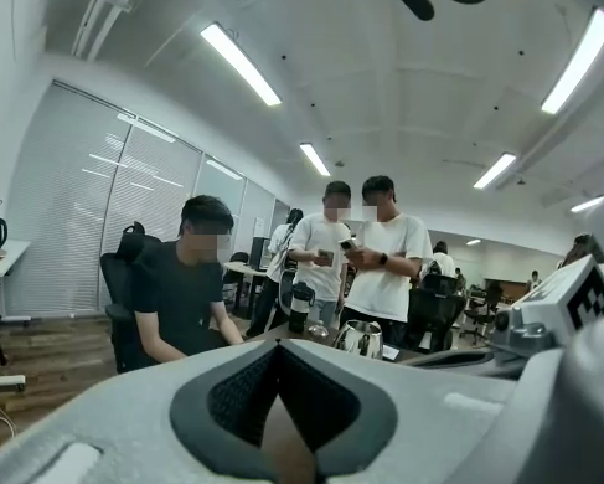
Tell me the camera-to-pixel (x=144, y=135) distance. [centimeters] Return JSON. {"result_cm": 166}
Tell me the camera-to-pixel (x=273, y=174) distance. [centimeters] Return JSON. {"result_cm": 436}
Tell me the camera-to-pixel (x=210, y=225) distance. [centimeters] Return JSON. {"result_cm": 65}
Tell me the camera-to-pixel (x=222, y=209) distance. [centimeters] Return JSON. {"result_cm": 67}
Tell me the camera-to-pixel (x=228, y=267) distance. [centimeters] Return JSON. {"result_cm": 259}
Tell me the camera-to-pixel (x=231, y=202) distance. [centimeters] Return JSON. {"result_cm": 324}
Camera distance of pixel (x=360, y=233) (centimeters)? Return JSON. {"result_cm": 128}
